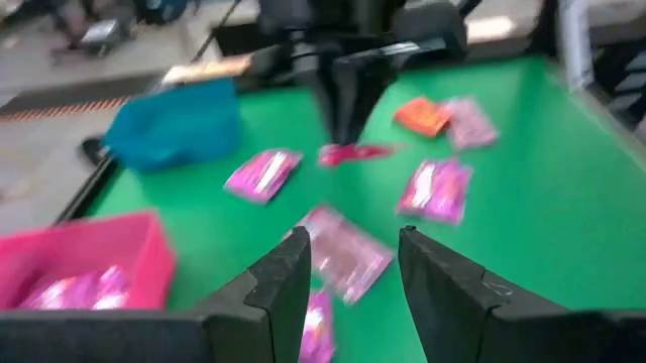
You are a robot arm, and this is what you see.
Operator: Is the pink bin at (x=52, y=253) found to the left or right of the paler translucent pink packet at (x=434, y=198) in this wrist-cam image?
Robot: left
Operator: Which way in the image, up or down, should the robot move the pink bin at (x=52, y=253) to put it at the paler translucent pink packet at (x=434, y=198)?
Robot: up
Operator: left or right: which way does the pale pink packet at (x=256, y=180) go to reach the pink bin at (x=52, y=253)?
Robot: left
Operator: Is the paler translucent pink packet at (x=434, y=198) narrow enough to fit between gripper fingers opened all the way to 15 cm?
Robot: yep
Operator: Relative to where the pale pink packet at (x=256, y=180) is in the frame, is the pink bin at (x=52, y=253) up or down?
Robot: down
